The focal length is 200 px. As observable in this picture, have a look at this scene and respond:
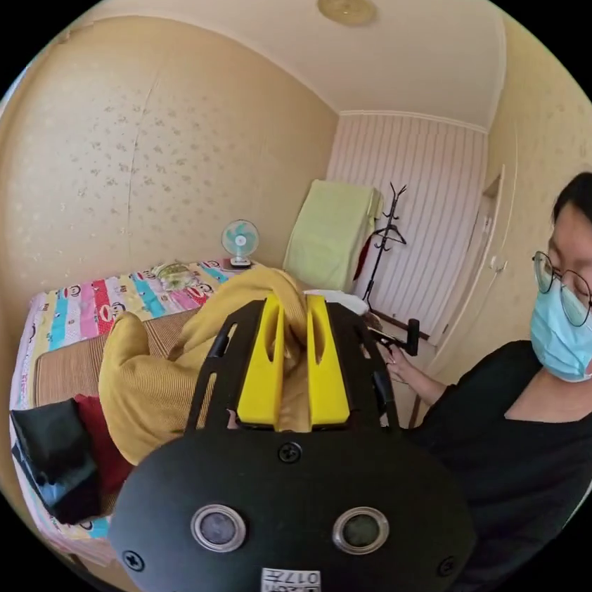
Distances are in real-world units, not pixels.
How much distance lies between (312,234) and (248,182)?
42.51 inches

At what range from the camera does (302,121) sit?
1.938 meters

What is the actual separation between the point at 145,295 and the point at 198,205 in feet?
3.183

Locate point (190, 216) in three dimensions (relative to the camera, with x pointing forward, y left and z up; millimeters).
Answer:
(1597, 980, 738)

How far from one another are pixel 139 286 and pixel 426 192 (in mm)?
3197

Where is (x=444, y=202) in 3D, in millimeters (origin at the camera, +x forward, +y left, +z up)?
(1901, -1852, 1189)

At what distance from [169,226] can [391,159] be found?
2.763 metres

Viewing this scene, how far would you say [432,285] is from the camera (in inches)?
89.65

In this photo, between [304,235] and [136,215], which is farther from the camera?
[304,235]

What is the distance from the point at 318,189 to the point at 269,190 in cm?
76.3

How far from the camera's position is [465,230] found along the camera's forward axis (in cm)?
183.1

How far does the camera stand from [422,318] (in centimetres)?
245.9

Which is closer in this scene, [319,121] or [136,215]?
[136,215]

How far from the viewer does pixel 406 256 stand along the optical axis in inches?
93.67

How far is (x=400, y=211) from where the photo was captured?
2256 millimetres

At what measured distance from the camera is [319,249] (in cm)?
254.8

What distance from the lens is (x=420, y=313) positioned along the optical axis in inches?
97.94

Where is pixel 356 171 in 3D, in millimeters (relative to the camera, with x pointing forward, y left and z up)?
(2416, -847, 1778)

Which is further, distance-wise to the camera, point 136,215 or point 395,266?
point 395,266

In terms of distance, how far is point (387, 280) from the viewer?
263.5cm

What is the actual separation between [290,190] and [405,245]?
65.82 inches
